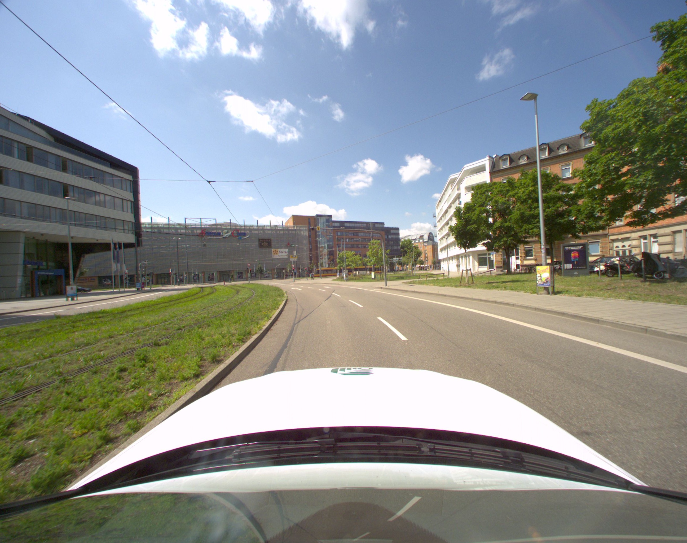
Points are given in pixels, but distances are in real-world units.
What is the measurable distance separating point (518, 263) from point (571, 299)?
3593 centimetres

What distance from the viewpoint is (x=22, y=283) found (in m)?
32.4

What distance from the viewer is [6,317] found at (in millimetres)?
13935

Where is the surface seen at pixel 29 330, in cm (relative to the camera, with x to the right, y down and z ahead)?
(-1114, 208, 898)

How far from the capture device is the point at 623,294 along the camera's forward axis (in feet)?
31.4

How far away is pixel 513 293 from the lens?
12443mm

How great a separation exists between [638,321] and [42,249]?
65.7m

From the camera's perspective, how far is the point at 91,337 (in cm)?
699

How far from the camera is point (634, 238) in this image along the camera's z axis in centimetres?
3016

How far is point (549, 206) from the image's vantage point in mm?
19658

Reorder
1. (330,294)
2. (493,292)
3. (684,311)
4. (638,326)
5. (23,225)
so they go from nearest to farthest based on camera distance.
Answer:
(638,326), (684,311), (493,292), (330,294), (23,225)

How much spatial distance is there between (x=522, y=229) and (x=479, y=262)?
85.3ft

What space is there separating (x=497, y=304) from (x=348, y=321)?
652cm

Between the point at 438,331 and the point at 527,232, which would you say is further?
the point at 527,232

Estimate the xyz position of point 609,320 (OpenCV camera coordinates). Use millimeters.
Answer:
(6498, 1238, 6392)

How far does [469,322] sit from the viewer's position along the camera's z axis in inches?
291

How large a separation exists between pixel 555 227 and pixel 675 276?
7295 mm

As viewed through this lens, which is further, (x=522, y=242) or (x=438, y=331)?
(x=522, y=242)

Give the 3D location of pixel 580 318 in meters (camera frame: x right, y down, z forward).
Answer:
(6.41, 1.32, 7.09)

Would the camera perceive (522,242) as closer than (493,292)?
No

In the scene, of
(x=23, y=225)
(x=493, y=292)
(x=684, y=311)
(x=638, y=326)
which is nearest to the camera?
(x=638, y=326)

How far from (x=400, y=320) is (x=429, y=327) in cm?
117

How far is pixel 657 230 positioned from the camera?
90.3 ft
